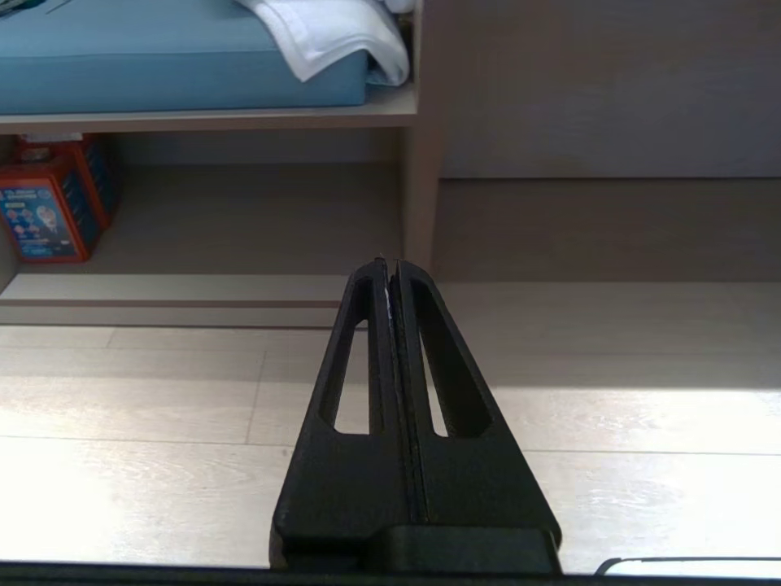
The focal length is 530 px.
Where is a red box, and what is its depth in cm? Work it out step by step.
Position in the image: (38, 192)
Endpoints: (23, 162), (72, 261)
Size in pixels = √((72 − 23)² + (261 − 162)²) = 110 px
Physical size ≈ 20.4 cm
Distance = focal length × physical size ÷ size in pixels = 530 × 20.4 ÷ 110 = 98.3 cm
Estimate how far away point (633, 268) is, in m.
1.10
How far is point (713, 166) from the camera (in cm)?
130.1
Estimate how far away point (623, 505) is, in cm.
75.0
